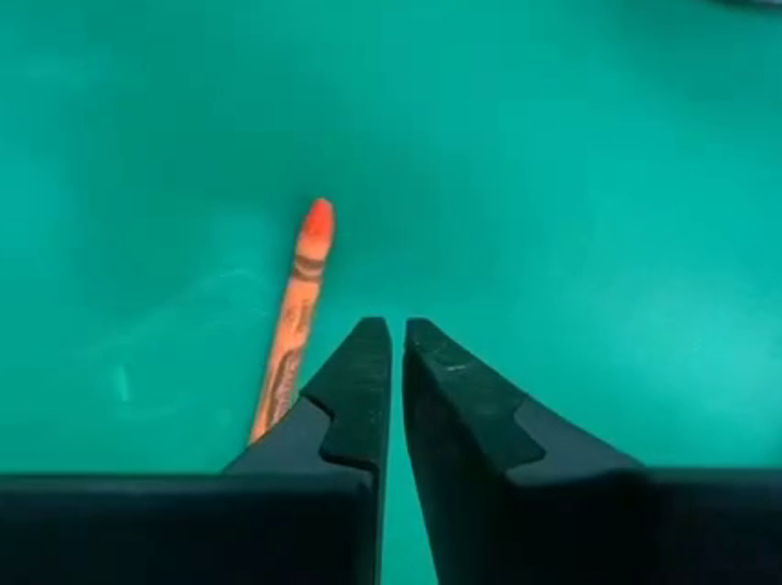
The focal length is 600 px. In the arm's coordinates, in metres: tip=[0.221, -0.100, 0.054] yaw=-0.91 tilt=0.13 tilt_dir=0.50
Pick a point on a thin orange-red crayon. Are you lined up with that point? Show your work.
Thin orange-red crayon: at (294, 314)
Where the gripper would land: (382, 268)
Error right in the image ≈ -0.024 m
Error up in the image ≈ -0.012 m
Image right, in the arm's axes = (cos(yaw), sin(yaw)) = (cos(-0.91), sin(-0.91)) = (0.614, -0.790)
Image up, in the arm's axes = (-sin(yaw), cos(yaw)) = (0.790, 0.614)
Move = error right × image right + error up × image up = -0.024 × (0.614, -0.790) + (-0.012) × (0.790, 0.614) = (-0.024, 0.012) m
Target = tip + move = (0.221, -0.100) + (-0.024, 0.012) = (0.197, -0.088) m
Distance to move = √((-0.024)² + 0.012²) = 0.027 m
Lined up (within 0.02 m)? 0.027 ≥ 0.02, so no
